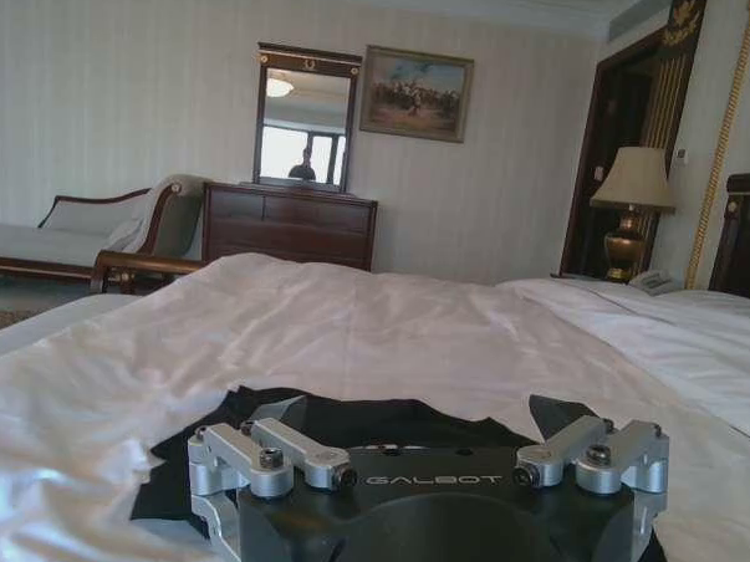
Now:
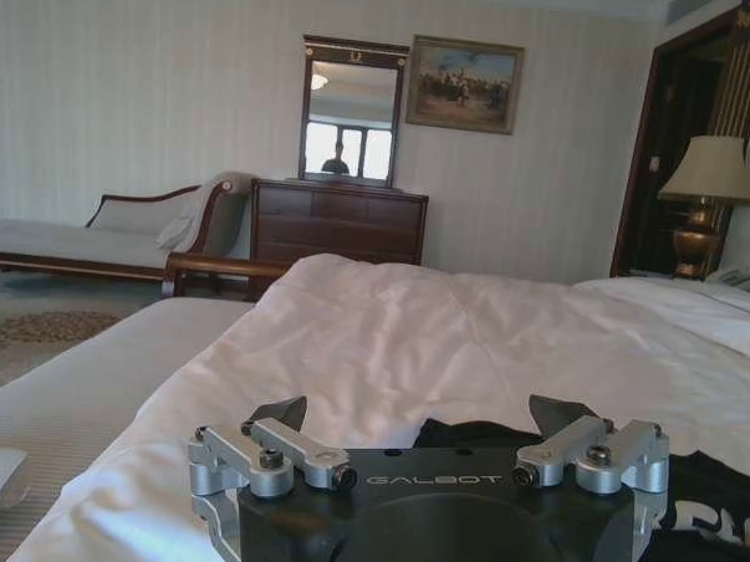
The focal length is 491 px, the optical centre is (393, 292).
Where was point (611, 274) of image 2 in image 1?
[559, 279]
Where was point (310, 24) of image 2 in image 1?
[265, 32]
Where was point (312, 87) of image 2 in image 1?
[269, 93]
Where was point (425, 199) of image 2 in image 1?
[375, 204]
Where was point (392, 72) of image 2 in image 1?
[345, 81]
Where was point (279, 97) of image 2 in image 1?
[234, 103]
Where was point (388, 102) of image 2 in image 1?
[342, 109]
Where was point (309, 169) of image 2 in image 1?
[264, 174]
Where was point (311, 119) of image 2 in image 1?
[266, 124]
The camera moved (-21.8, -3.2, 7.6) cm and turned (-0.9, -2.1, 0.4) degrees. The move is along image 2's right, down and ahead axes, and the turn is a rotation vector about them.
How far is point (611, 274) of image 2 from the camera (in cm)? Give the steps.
Match in image 1: (559, 279)
Lens distortion: small
Without the rotation = (559, 279) rotated by (0.9, 2.1, -0.4) degrees = (579, 270)
Parallax in x = 579 - 611 = -32 px
Pixels from centre = 579 - 393 = 186 px
Depth = (focal length · move right - pixels from centre · move ahead) / parallax = (491 · (-21.8) - 186 · 7.6) / (-32) = (-10703.8 - 1413.6) / (-32) = -12117.4 / (-32) = 378.7 cm
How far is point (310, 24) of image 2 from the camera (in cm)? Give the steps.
Match in image 1: (265, 32)
Lens distortion: small
Without the rotation = (265, 32) rotated by (0.9, 2.1, -0.4) degrees = (281, 25)
Parallax in x = 281 - 310 = -29 px
Pixels from centre = 281 - 393 = -112 px
Depth = (focal length · move right - pixels from centre · move ahead) / parallax = (491 · (-21.8) - (-112) · 7.6) / (-29) = (-10703.8 - (-851.2)) / (-29) = -9852.6 / (-29) = 339.7 cm
